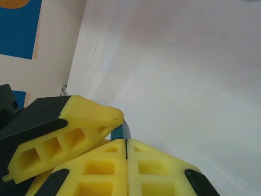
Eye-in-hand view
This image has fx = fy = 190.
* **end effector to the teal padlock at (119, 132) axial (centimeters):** 1.2
